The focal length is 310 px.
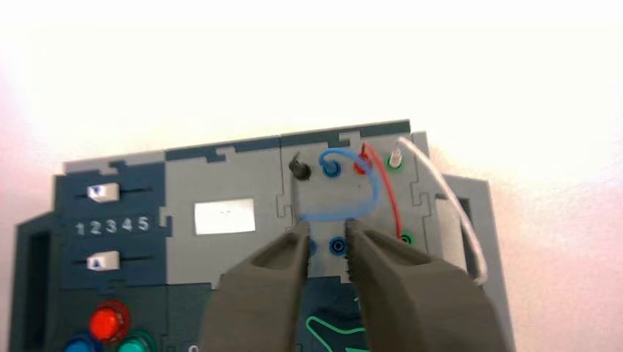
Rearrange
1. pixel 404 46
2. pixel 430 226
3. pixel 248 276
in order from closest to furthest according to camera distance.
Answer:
1. pixel 248 276
2. pixel 430 226
3. pixel 404 46

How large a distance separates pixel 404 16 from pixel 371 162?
0.178 m

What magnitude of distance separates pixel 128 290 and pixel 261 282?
0.753ft

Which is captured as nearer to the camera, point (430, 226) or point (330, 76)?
point (430, 226)

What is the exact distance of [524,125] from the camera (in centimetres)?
26.2

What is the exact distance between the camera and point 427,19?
30.7 cm

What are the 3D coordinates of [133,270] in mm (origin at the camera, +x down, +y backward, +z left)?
(79, -252, 144)

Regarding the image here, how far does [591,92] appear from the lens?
26.1 cm

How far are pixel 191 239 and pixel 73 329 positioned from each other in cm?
12.5

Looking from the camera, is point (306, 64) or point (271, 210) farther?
point (306, 64)

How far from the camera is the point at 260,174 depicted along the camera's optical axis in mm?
246

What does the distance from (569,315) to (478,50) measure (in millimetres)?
232

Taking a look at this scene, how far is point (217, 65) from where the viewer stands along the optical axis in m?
0.340

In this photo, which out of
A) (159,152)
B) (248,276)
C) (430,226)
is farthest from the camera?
(159,152)

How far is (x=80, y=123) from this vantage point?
35.5cm

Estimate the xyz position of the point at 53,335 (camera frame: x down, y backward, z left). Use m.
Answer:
(0.134, -0.256, 0.212)

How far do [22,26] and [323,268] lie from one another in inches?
18.67

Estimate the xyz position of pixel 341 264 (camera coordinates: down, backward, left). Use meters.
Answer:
(0.065, -0.226, -0.023)

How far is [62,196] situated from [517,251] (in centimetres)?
38.4

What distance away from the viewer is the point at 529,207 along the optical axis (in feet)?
0.815

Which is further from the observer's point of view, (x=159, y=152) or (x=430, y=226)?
(x=159, y=152)

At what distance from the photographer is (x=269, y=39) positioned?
0.335 meters

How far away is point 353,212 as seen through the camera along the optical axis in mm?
230
